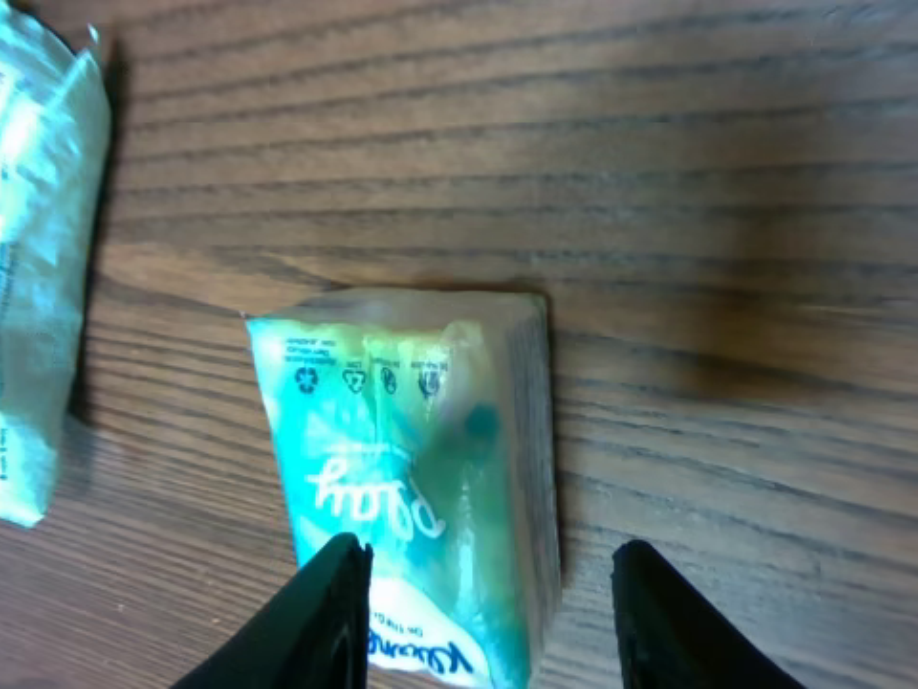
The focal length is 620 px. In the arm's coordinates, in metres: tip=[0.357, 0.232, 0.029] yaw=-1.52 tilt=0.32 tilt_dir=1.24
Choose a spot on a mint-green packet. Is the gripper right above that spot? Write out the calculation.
Mint-green packet: at (402, 372)
Spot straight below the gripper: (538, 507)
Gap right in the image: about -0.020 m
Gap up in the image: about 0.027 m
Image right, in the arm's axes = (cos(yaw), sin(yaw)) = (cos(-1.52), sin(-1.52)) = (0.051, -0.999)
Image up, in the arm's axes = (-sin(yaw), cos(yaw)) = (0.999, 0.051)
Move = gap right * image right + gap up * image up = -0.020 * (0.051, -0.999) + 0.027 * (0.999, 0.051) = (0.026, 0.021) m
Goal = tip + move = (0.357, 0.232) + (0.026, 0.021) = (0.383, 0.253) m
Distance to move = sqrt(0.026^2 + 0.021^2) = 0.033 m
Lined up (within 0.02 m)? 0.033 >= 0.02, so no
